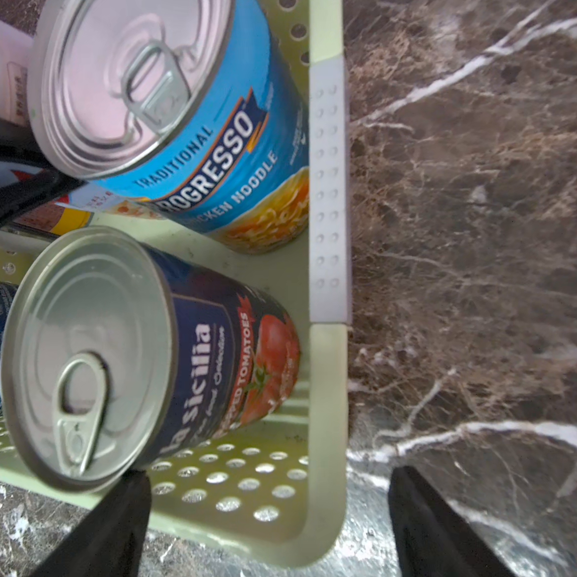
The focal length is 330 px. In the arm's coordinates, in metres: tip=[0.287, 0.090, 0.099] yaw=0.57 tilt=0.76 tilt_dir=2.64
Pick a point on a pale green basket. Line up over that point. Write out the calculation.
Pale green basket: at (250, 493)
Spot straight below the gripper: (337, 433)
Offset right in the image: about -0.020 m
Offset up in the image: about -0.012 m
Image right, in the arm's axes = (cos(yaw), sin(yaw)) = (cos(0.57), sin(0.57)) = (0.842, 0.540)
Image up, in the arm's axes = (-sin(yaw), cos(yaw)) = (-0.540, 0.842)
Move = offset right * image right + offset up * image up = -0.020 * (0.842, 0.540) + (-0.012) * (-0.540, 0.842) = (-0.010, -0.021) m
New position = tip + move = (0.287, 0.090) + (-0.010, -0.021) = (0.277, 0.069) m
Length of the move = sqrt((-0.010)^2 + (-0.021)^2) = 0.023 m
Lined up to begin with (within 0.02 m)? 0.023 >= 0.02, so no
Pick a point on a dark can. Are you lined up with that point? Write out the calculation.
Dark can: at (151, 356)
Spot straight below the gripper: (337, 433)
Offset right in the image: about -0.026 m
Offset up in the image: about 0.035 m
Image right, in the arm's axes = (cos(yaw), sin(yaw)) = (cos(0.57), sin(0.57)) = (0.842, 0.540)
Image up, in the arm's axes = (-sin(yaw), cos(yaw)) = (-0.540, 0.842)
Move = offset right * image right + offset up * image up = -0.026 * (0.842, 0.540) + 0.035 * (-0.540, 0.842) = (-0.041, 0.015) m
New position = tip + move = (0.287, 0.090) + (-0.041, 0.015) = (0.246, 0.105) m
Length of the move = sqrt((-0.041)^2 + 0.015^2) = 0.044 m
Lined up (within 0.02 m)? 0.044 >= 0.02, so no
